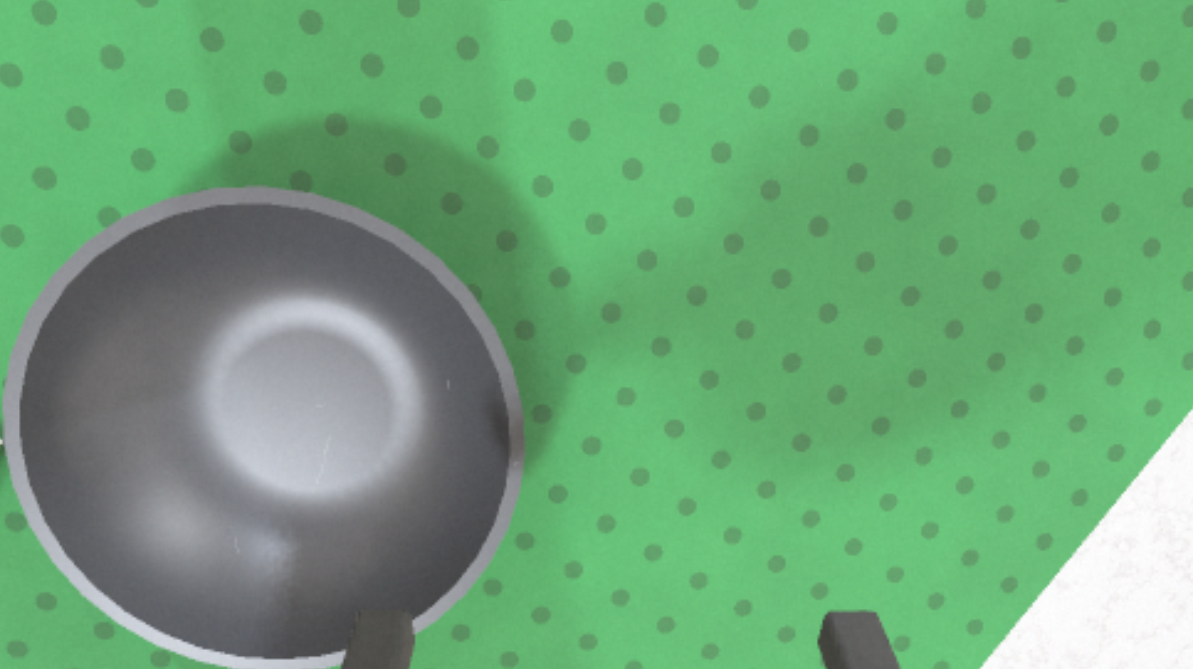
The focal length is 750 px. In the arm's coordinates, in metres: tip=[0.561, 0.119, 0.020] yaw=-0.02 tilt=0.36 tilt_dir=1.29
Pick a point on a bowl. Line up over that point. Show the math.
Bowl: pixel (263, 425)
Going straight down, the gripper lands at: (573, 478)
Offset right in the image ≈ -0.073 m
Offset up in the image ≈ 0.017 m
Image right, in the arm's axes = (cos(yaw), sin(yaw)) = (cos(-0.02), sin(-0.02)) = (1.000, -0.020)
Image up, in the arm's axes = (-sin(yaw), cos(yaw)) = (0.020, 1.000)
Move = offset right × image right + offset up × image up = -0.073 × (1.000, -0.020) + 0.017 × (0.020, 1.000) = (-0.073, 0.018) m
Goal = tip + move = (0.561, 0.119) + (-0.073, 0.018) = (0.488, 0.137) m
Distance to move = √((-0.073)² + 0.018²) = 0.075 m
Lined up already (within 0.02 m)? 0.075 ≥ 0.02, so no
